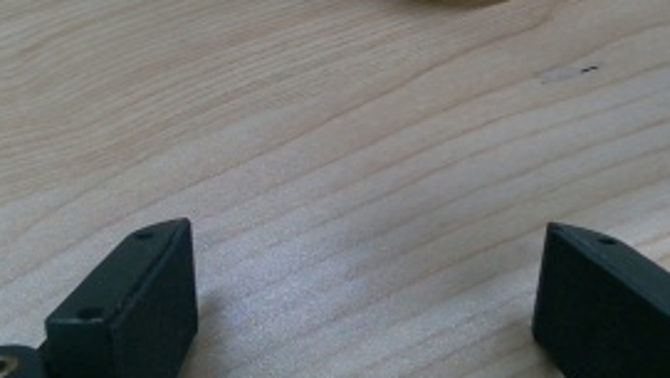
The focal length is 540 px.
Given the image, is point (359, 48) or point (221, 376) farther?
point (359, 48)

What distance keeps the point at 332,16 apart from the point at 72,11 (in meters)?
0.074

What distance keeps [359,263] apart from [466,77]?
2.41 inches

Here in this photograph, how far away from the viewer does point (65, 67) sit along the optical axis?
141 millimetres

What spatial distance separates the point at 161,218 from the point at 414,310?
0.191 ft

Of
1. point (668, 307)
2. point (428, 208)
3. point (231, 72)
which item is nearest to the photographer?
point (668, 307)

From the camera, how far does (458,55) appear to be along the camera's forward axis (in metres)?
0.148

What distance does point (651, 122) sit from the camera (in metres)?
0.138

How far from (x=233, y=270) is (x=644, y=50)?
0.126 m

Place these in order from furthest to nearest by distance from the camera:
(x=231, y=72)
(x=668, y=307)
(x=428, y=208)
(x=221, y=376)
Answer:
(x=231, y=72)
(x=428, y=208)
(x=221, y=376)
(x=668, y=307)

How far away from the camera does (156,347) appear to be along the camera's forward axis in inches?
2.94

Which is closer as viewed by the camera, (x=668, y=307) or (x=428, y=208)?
(x=668, y=307)

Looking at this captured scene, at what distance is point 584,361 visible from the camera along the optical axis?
7.8 cm

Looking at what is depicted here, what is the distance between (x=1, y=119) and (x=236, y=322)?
81 millimetres

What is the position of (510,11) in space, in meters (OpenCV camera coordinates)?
(0.050, -0.050, 0.159)

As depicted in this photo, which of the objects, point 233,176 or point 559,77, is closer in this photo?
point 233,176

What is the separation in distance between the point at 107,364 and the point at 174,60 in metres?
0.100

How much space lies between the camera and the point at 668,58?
0.151m

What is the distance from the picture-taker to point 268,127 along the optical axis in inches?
5.23

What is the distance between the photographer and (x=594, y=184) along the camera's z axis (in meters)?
0.127

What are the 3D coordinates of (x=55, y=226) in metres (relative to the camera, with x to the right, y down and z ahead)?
(-0.062, 0.008, 0.116)

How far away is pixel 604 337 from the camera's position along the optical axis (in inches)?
2.85

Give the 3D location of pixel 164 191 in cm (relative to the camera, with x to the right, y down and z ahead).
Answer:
(-3.9, 0.1, 12.2)
